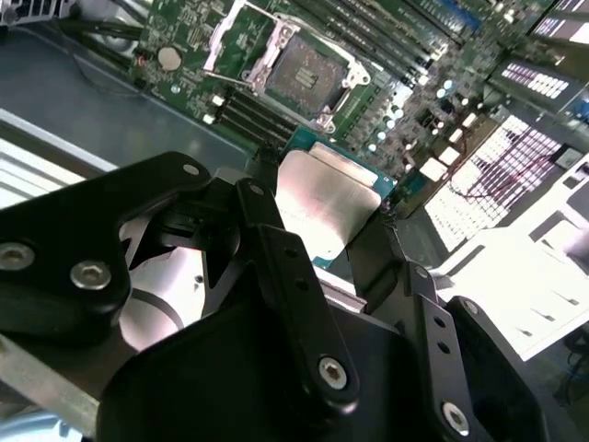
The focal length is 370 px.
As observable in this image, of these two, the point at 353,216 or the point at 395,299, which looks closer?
the point at 395,299

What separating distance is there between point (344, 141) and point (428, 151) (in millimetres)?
84

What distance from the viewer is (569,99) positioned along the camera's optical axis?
24.1 cm

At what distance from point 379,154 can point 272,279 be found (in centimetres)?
32.4

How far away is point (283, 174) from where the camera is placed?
0.136 meters

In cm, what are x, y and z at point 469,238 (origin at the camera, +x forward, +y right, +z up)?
(27.1, 13.2, -1.5)

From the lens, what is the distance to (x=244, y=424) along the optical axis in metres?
0.057

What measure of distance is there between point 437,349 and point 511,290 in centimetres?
50.9

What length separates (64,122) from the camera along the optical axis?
0.266 m

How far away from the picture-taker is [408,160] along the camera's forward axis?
378 mm

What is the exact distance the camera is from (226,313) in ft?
0.243

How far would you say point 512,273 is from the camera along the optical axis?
48.8 centimetres

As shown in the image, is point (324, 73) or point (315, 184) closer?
point (315, 184)

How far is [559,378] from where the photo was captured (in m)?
1.994

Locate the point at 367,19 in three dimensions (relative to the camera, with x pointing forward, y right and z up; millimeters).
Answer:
(308, 63, 169)

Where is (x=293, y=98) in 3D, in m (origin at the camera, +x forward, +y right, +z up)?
(0.345, 0.000, 0.114)

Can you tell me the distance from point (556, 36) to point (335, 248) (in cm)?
27.9

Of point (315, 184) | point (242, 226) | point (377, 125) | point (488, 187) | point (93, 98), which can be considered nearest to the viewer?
point (242, 226)

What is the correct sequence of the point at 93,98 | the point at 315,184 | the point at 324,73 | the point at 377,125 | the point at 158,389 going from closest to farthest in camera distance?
the point at 158,389 → the point at 315,184 → the point at 93,98 → the point at 324,73 → the point at 377,125

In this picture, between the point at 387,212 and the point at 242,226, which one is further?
the point at 387,212

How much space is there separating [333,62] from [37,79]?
24.2 centimetres

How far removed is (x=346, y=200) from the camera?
0.142 metres
